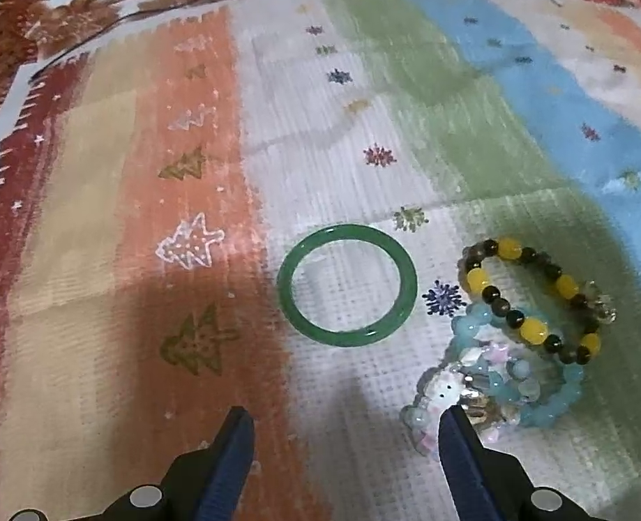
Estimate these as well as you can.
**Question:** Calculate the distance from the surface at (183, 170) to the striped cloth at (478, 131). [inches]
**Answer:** Just about 8.7 inches.

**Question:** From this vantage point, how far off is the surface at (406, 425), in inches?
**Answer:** I'd say 7.2 inches.

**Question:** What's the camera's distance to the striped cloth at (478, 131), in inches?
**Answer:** The depth is 12.0 inches.

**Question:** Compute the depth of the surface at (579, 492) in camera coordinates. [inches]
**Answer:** Somewhere near 6.0 inches.

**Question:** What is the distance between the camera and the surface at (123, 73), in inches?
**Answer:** 15.7 inches.

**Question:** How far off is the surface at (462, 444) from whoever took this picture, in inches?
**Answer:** Its depth is about 3.6 inches.

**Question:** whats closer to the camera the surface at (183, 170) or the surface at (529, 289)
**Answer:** Closer: the surface at (529, 289)

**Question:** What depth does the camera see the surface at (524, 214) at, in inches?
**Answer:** It's roughly 10.0 inches from the lens.

